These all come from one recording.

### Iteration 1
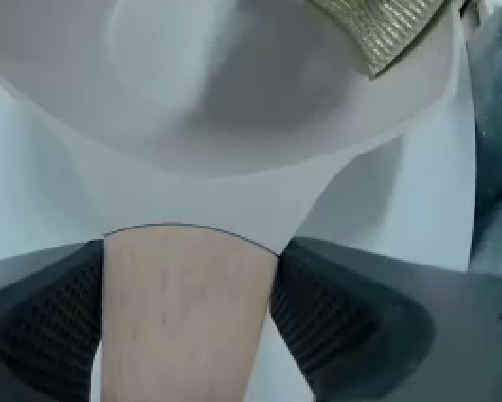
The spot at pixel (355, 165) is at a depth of 0.21 m.

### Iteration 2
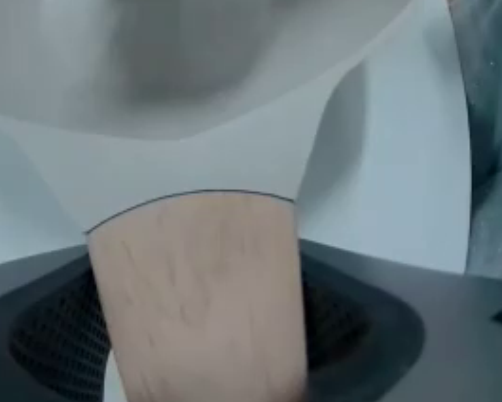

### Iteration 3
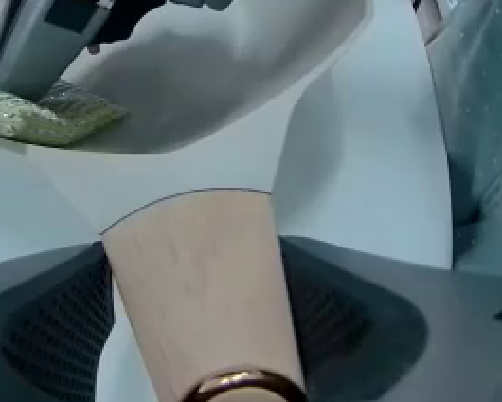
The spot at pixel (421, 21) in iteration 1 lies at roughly 0.14 m from the camera.
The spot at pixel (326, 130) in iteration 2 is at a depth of 0.19 m.
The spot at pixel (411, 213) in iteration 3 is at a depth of 0.21 m.
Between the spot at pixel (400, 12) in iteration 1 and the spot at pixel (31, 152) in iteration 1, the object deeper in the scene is the spot at pixel (31, 152) in iteration 1.
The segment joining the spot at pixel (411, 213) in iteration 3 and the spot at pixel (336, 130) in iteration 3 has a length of 0.08 m.
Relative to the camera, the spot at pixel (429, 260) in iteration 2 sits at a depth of 0.20 m.
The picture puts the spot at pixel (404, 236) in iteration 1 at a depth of 0.21 m.
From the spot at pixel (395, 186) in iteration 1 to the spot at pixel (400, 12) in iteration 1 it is 0.12 m.
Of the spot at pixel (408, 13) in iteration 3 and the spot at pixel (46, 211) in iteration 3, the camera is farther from the spot at pixel (408, 13) in iteration 3.
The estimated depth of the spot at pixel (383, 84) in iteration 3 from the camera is 0.23 m.
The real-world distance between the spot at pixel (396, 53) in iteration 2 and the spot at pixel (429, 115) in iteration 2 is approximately 0.05 m.
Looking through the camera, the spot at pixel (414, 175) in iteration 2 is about 0.20 m away.
